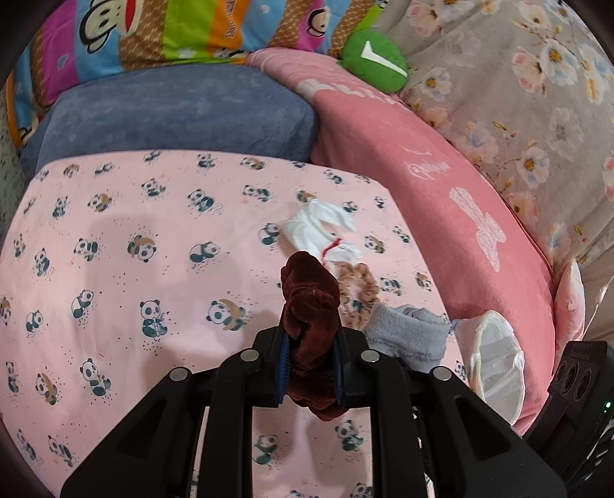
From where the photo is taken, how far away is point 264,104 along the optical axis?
0.49 metres

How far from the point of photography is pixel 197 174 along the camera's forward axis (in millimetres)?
274

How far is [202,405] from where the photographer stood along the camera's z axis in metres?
0.06

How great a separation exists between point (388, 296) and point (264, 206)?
0.20 meters

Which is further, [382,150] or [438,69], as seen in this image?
[438,69]

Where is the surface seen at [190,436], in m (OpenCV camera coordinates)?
(-0.036, 0.054, 0.046)

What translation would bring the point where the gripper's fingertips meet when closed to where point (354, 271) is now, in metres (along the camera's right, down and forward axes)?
(0.046, -0.012, 0.128)

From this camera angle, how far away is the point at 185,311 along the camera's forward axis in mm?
188

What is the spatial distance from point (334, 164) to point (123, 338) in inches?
23.16

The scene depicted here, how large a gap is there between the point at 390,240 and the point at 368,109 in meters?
0.45

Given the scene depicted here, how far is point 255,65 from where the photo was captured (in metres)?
0.62

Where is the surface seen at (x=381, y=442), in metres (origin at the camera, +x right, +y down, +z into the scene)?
(0.017, 0.046, 0.041)

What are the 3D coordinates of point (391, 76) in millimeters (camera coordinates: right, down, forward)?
(370, -815, 835)

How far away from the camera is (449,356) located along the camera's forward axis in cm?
27.9

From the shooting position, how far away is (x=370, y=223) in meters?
0.36

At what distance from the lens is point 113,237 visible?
18.8cm

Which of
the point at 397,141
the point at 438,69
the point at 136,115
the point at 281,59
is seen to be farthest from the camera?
the point at 438,69

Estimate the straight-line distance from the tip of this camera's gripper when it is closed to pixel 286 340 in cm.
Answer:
4.3

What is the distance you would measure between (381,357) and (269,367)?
39 mm

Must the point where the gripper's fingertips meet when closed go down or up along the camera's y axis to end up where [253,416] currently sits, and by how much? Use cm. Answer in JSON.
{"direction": "down", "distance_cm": 10.8}

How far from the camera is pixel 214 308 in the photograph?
0.657ft

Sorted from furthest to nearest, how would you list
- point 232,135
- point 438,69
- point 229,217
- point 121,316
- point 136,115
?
point 438,69
point 232,135
point 136,115
point 229,217
point 121,316

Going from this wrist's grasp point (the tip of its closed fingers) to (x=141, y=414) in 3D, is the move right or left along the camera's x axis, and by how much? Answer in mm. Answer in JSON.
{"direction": "left", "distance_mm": 50}

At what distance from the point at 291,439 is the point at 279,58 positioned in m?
0.95

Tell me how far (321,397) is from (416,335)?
0.07m

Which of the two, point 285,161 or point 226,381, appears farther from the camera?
point 285,161

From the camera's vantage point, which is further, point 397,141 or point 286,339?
point 397,141
